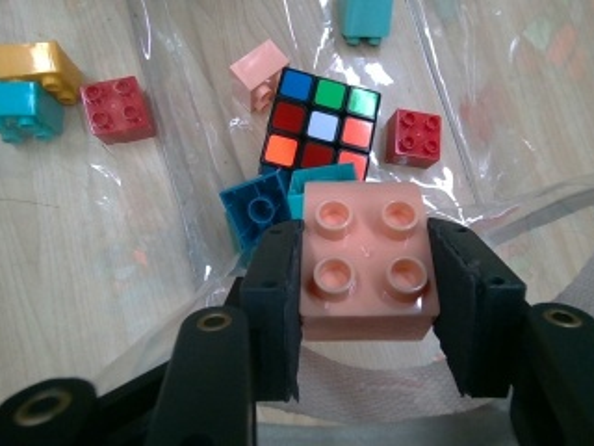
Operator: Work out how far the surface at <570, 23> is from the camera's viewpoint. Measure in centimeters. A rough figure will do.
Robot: 31cm
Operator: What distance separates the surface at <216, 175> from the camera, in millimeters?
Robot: 260mm
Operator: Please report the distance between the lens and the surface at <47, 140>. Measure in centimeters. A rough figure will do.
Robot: 25cm
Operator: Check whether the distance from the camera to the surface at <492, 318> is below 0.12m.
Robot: Yes
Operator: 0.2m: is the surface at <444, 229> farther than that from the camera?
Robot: No
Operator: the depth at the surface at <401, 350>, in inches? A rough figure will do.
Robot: 10in
